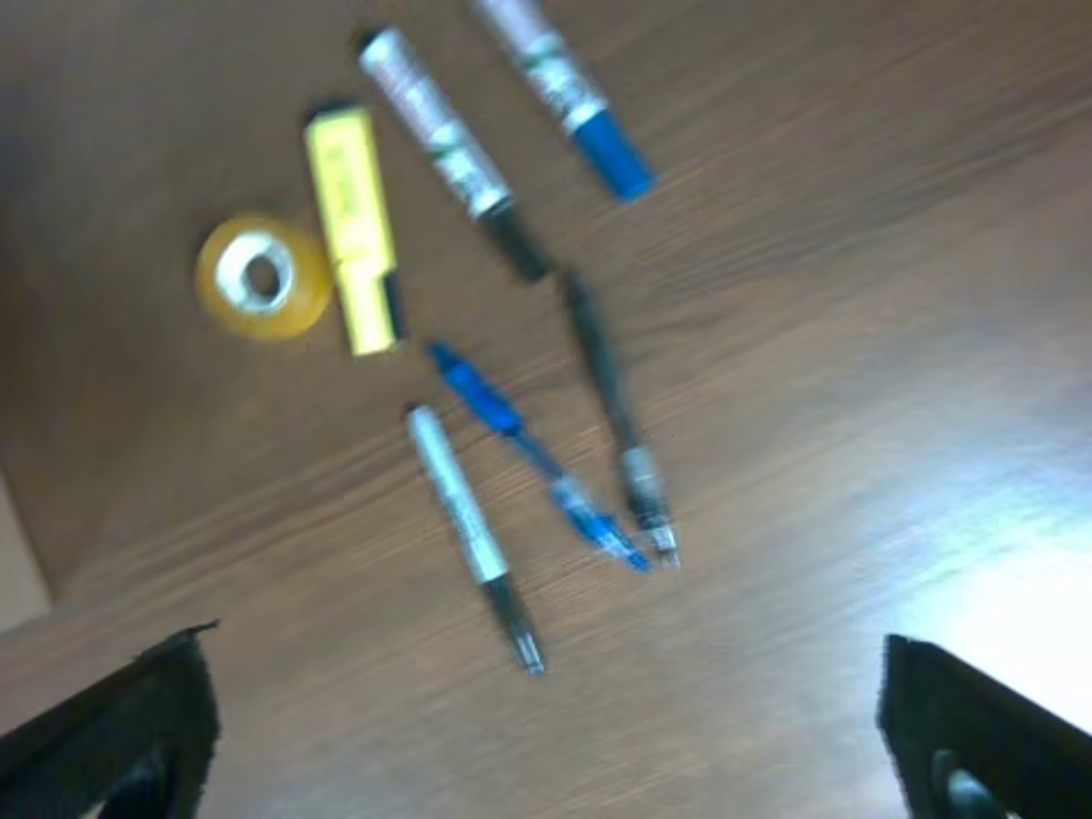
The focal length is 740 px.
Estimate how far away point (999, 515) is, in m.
0.333
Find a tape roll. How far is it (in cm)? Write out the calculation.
Position in the image: (267, 287)
Opposite edges: (199, 277), (331, 277)
Apparent size = 331 - 199 = 132 px
True size: about 6.0 cm
Depth = focal length * true size / apparent size = 740 * 6.0 / 132 = 33.6 cm
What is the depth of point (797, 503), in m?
0.340
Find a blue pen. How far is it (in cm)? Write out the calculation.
Position in the image: (594, 524)
Opposite edges: (430, 344), (638, 570)
Apparent size = sqrt((638 - 430)^2 + (570 - 344)^2) = 307 px
True size: about 14.4 cm
Depth = focal length * true size / apparent size = 740 * 14.4 / 307 = 34.7 cm
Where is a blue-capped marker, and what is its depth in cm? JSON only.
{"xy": [558, 80], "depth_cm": 33.1}
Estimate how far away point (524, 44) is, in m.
0.333
